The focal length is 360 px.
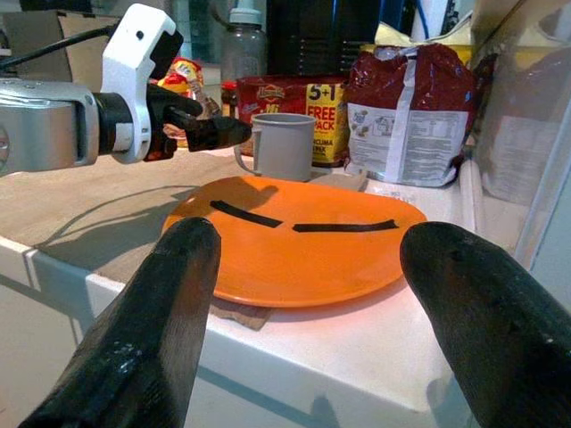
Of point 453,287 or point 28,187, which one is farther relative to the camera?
point 28,187

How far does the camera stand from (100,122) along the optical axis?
0.261 meters

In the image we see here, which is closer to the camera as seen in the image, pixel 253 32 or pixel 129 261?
pixel 129 261

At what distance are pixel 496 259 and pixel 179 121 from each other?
279 millimetres

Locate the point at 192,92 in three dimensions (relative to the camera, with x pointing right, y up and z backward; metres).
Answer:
(-0.161, 0.202, -0.609)

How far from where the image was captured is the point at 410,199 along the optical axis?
424mm

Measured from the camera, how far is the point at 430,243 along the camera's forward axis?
0.088m

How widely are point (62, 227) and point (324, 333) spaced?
273mm

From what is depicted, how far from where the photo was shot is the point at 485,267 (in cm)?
7.2

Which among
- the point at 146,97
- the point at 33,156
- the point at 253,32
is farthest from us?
the point at 253,32

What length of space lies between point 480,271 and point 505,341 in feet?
0.046

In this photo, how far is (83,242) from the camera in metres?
0.313

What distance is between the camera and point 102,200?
39.9 centimetres

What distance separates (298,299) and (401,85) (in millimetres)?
328

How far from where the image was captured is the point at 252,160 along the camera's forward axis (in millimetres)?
567

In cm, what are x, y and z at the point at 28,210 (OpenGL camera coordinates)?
(-26.6, 0.0, -36.8)

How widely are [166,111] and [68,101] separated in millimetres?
76

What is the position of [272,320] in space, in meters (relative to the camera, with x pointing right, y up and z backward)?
(-0.009, -0.066, -0.217)

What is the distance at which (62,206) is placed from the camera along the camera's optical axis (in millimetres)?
380

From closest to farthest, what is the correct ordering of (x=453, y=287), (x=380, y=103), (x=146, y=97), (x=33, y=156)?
1. (x=453, y=287)
2. (x=33, y=156)
3. (x=146, y=97)
4. (x=380, y=103)

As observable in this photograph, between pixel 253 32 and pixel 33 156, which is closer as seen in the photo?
pixel 33 156

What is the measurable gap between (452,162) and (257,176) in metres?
0.242

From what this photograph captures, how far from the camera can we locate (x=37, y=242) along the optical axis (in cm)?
30.9
